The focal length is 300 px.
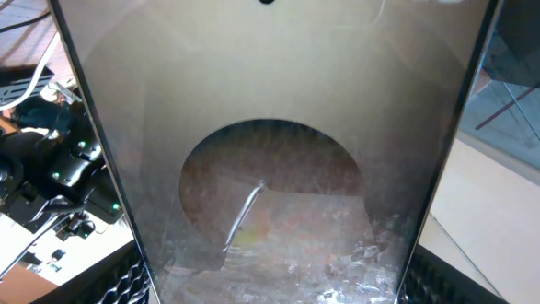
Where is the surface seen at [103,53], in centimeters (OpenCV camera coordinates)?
(-3.6, -2.1, 6.5)

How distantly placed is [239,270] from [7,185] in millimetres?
441

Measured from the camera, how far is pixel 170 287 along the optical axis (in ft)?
0.315

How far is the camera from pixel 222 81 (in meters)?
0.067

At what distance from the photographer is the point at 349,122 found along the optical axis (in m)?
0.071

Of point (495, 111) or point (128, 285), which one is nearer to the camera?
point (128, 285)

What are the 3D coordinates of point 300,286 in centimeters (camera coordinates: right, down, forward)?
(1.0, 4.4, 9.7)

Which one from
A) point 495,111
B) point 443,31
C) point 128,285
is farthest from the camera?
point 495,111

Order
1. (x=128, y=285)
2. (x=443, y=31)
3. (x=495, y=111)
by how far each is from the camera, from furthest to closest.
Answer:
1. (x=495, y=111)
2. (x=128, y=285)
3. (x=443, y=31)

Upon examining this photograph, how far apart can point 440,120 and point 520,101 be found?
304.3 centimetres

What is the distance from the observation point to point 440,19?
0.195 feet

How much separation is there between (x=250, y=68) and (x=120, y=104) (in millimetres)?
32

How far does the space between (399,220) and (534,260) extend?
1788mm

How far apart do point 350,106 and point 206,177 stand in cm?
4.1

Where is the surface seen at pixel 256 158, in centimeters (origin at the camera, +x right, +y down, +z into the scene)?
(-0.3, 0.2, 7.7)

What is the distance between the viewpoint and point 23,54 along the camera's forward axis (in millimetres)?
477

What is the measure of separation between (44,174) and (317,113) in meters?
0.455

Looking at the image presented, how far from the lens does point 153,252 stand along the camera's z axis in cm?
9.1

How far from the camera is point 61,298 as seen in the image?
0.062 m

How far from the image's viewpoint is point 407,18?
5.9cm

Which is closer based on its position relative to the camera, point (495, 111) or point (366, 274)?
point (366, 274)

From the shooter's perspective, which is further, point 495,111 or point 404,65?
point 495,111

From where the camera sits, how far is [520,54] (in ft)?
2.755
